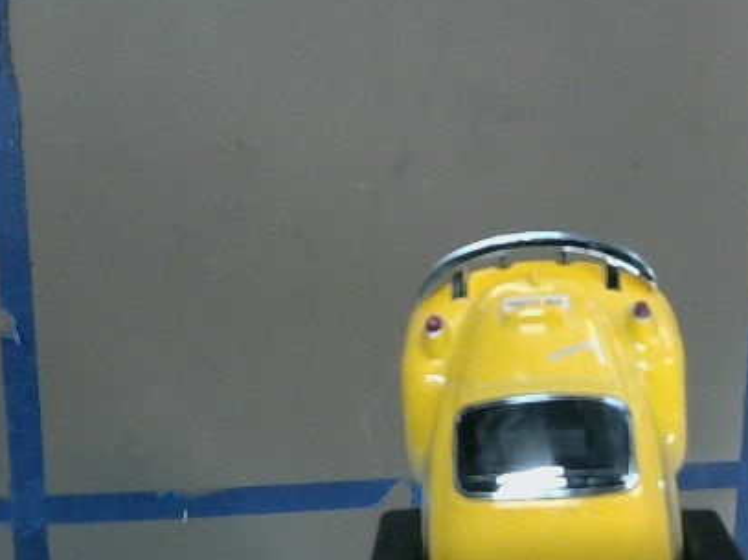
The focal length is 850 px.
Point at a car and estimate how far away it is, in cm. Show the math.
Position in the image: (544, 364)
Edge pixels: (410, 462), (680, 462)
Size in the image = 680 − 410 = 270 px
Actual size ≈ 4.4 cm
Distance from the camera = focal length × actual size / size in the image = 850 × 4.4 / 270 = 13.9 cm
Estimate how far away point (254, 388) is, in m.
0.267
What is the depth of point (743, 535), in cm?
30.1
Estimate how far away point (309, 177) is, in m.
0.259
